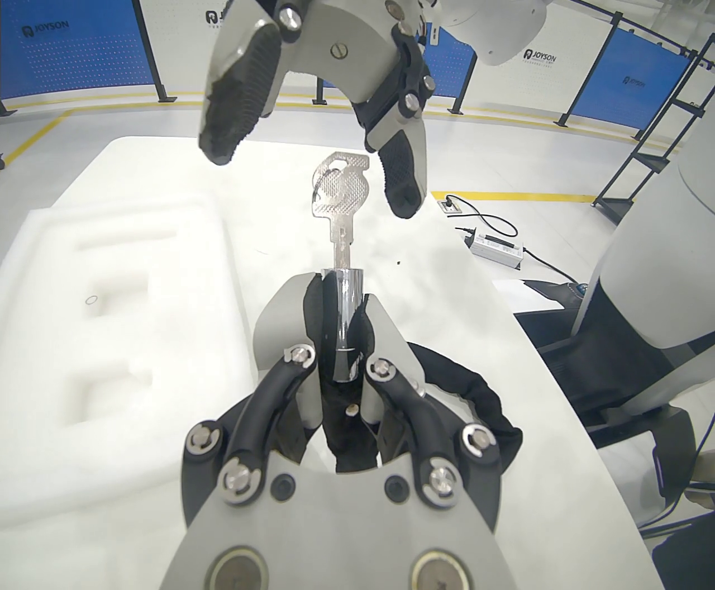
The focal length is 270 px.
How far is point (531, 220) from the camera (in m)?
1.693
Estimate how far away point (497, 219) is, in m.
1.639
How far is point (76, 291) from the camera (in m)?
0.230
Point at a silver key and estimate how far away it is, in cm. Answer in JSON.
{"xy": [341, 189], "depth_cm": 11.9}
